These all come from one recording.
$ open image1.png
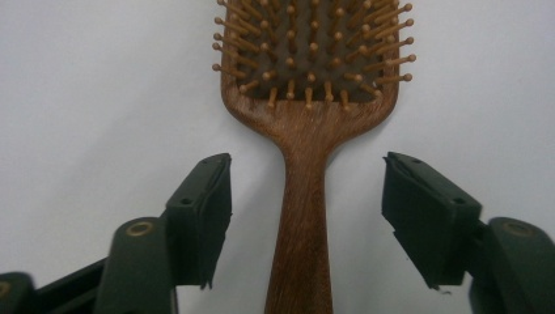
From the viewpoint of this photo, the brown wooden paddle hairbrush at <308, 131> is 5 inches away.
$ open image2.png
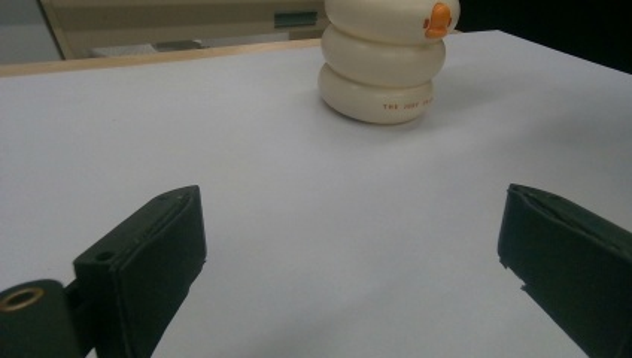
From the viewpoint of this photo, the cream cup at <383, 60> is 9 inches away.
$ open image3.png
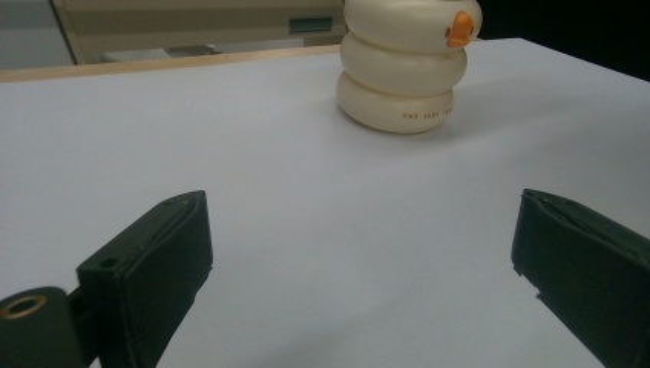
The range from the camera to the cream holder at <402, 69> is 9 inches.
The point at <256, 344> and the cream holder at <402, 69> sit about 8 inches from each other.
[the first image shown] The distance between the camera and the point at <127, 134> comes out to 6 inches.
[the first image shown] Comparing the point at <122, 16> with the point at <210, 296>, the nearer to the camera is the point at <210, 296>.
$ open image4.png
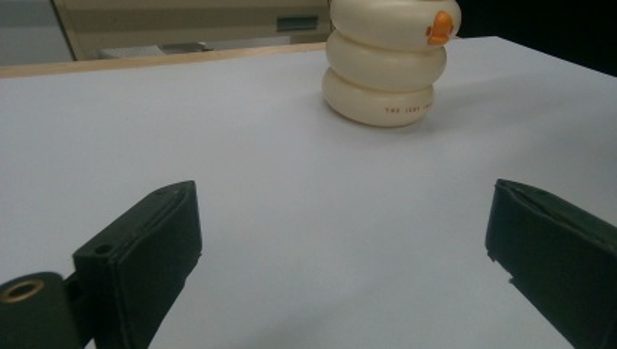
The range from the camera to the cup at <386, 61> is 9 inches.
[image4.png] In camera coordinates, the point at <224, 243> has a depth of 7 inches.
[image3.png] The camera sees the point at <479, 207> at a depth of 8 inches.
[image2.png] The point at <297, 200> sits 8 inches from the camera.
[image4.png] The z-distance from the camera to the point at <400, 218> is 8 inches.
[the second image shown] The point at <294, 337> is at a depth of 5 inches.
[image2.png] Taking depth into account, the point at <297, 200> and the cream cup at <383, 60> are 5 inches apart.
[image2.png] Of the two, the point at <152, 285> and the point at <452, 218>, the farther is the point at <452, 218>.
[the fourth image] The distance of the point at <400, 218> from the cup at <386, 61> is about 5 inches.
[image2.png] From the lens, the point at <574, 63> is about 18 inches away.
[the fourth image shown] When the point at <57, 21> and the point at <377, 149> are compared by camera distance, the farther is the point at <57, 21>.
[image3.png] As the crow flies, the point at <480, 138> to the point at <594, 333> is 9 inches.
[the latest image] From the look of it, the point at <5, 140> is 9 inches from the camera.
